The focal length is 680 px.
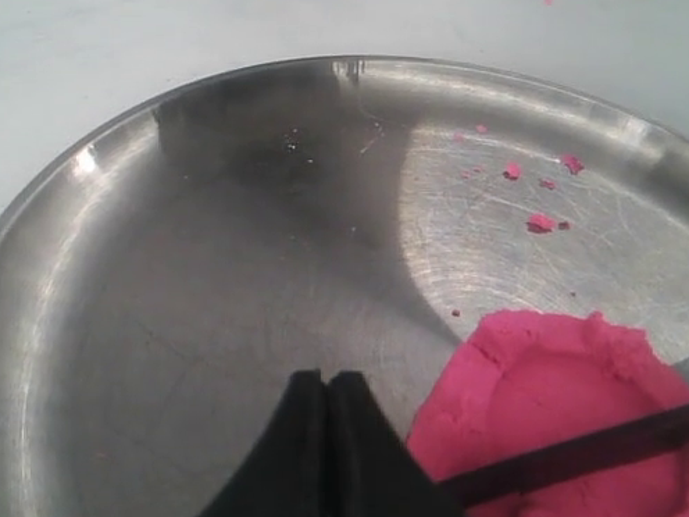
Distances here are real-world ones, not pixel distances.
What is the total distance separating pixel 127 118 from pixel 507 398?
0.14 meters

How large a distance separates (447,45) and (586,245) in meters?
0.13

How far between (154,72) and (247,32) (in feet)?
0.18

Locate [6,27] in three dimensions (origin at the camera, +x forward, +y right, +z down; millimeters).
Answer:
(257, -130, -89)

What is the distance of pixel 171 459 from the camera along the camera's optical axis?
0.15 metres

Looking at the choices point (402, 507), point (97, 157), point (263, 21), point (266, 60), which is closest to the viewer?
point (402, 507)

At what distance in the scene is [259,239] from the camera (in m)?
0.20

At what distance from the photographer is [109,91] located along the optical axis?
0.24 meters

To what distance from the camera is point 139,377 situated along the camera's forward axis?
161 millimetres

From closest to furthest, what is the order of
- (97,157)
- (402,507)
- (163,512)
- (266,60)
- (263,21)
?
(402,507)
(163,512)
(97,157)
(266,60)
(263,21)

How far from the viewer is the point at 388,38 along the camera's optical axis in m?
0.31

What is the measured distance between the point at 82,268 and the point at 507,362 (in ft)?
0.36

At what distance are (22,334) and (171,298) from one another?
0.04m

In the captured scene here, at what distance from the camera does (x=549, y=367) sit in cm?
15.5

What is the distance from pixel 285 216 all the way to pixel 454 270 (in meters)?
0.05

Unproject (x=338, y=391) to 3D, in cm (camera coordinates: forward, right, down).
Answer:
(10.6, -0.1, 2.0)

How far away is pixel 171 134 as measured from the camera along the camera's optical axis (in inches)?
8.46

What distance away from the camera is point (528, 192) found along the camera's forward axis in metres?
0.24

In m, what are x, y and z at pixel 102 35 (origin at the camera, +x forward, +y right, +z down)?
(0.266, -0.096, -0.088)

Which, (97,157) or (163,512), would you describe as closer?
(163,512)

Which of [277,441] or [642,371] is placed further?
[642,371]

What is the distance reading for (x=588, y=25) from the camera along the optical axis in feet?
1.17

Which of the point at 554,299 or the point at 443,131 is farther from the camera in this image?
the point at 443,131
